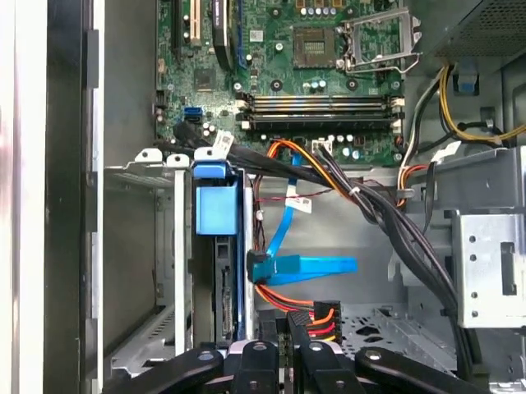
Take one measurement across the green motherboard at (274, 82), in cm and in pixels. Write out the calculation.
Real span ≈ 24.3 cm
Endpoints: (157, 82), (401, 82)
Span in pixels = 401 - 157 = 244 px
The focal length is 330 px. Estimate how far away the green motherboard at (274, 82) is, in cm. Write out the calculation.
Depth = focal length * real span / span in pixels = 330 * 24.3 / 244 = 32.9 cm
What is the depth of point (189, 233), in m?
0.188
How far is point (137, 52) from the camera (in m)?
0.274
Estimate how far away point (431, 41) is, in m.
0.282
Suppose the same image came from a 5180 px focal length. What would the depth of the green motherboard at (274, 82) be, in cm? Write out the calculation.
Depth = focal length * real span / span in pixels = 5180 * 24.3 / 244 = 515.9 cm
